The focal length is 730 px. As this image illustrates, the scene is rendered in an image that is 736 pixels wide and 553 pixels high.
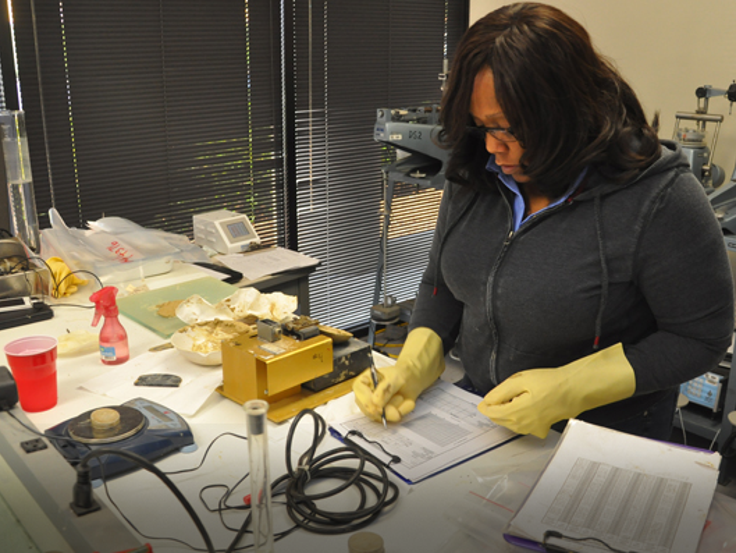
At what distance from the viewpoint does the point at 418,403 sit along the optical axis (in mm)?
1405

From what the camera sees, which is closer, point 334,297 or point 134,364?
point 134,364

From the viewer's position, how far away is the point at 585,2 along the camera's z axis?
10.6 feet

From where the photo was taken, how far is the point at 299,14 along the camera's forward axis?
3299 millimetres

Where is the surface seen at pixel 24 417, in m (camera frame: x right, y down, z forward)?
(-0.55, 0.23, 1.21)

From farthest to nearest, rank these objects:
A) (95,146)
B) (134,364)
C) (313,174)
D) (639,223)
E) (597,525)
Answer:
(313,174), (95,146), (134,364), (639,223), (597,525)

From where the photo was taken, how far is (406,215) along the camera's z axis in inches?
161

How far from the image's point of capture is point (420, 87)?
12.9 ft

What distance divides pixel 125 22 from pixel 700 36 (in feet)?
7.43

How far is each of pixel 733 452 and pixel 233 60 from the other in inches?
99.0

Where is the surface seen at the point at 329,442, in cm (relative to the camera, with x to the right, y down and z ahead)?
(-7, 29, 128)

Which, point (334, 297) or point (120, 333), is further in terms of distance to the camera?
point (334, 297)

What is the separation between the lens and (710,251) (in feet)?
3.90

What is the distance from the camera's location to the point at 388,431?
1.30 m

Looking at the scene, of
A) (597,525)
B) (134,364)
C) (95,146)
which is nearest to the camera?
(597,525)

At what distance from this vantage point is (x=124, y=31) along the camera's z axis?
284 cm

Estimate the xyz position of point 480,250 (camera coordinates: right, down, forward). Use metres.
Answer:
(0.21, -0.05, 1.37)

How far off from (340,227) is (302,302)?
1.17m

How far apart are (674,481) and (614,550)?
0.21 metres

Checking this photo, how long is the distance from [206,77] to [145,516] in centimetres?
238

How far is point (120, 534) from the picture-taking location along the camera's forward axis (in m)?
0.86

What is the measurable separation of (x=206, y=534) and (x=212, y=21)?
258 centimetres

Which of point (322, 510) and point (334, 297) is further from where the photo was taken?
point (334, 297)
